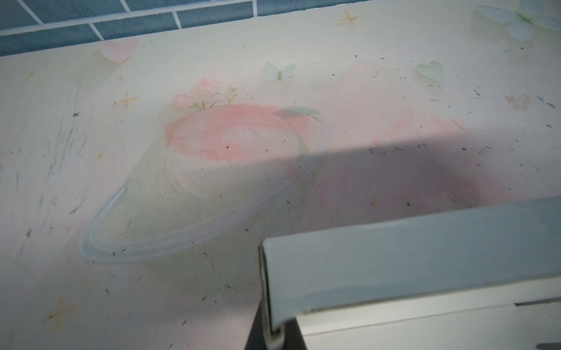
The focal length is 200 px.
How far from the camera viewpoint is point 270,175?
211mm

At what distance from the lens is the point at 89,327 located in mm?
165

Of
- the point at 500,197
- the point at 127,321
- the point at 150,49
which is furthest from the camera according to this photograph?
the point at 150,49

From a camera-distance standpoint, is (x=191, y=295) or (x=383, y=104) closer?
(x=191, y=295)

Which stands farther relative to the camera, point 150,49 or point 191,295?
point 150,49

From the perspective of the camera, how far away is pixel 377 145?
0.221 metres

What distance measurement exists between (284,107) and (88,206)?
0.773ft

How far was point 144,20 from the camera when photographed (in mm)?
311

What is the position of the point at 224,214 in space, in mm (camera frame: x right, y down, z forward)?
(-49, 22, 197)

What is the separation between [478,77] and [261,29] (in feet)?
0.979

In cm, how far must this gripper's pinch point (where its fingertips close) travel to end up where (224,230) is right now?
10.9

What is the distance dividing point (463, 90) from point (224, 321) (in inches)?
14.37

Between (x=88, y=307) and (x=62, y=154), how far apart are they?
16.7cm

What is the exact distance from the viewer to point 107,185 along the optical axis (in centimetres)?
21.1

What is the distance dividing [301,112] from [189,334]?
23.8 centimetres

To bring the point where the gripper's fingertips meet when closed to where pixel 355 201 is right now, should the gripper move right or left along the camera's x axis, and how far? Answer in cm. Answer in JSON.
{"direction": "right", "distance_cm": 8.5}

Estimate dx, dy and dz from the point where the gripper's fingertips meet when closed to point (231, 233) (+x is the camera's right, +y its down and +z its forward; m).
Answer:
(-0.039, -0.013, 0.096)

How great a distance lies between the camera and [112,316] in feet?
0.551

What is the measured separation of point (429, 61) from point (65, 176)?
18.39 inches

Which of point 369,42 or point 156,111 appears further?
point 369,42

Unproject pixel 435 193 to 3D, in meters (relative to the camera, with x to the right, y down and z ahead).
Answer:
(0.166, 0.002, 0.200)

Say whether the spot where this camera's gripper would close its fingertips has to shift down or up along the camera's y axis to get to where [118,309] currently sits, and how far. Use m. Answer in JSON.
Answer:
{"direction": "down", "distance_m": 0.044}

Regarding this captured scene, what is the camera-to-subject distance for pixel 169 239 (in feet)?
0.622

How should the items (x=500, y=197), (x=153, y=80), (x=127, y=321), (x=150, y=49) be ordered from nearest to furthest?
(x=127, y=321) → (x=500, y=197) → (x=153, y=80) → (x=150, y=49)

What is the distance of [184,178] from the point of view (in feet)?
0.696

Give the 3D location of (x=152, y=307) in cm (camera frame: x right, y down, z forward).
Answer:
(-10.4, 9.3, 17.0)

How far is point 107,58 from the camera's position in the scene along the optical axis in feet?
0.915
